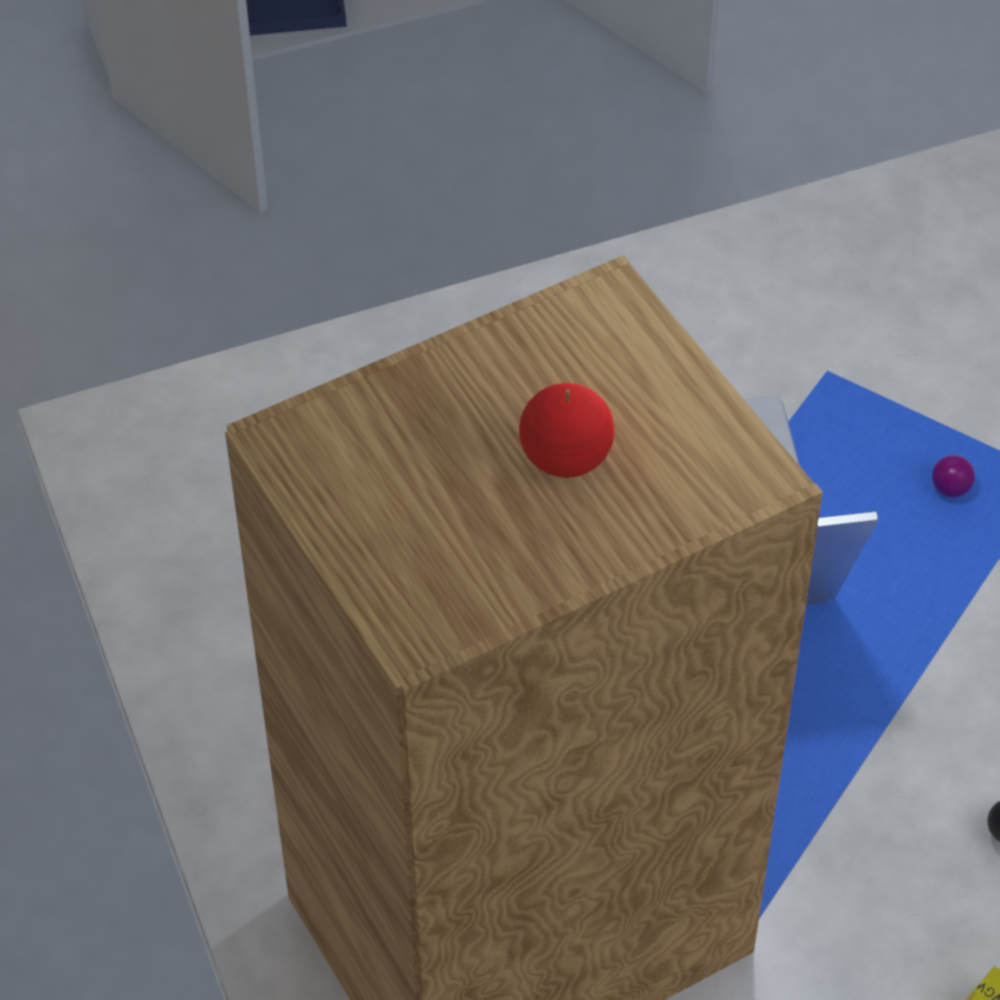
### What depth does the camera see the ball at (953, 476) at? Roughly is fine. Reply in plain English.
I'd estimate 240 cm.

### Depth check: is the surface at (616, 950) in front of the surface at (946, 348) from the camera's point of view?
Yes.

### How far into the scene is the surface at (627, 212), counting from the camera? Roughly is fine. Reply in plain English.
The surface at (627, 212) sits about 368 cm away.

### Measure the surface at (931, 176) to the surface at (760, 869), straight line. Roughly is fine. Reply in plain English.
Estimated: 95 cm.

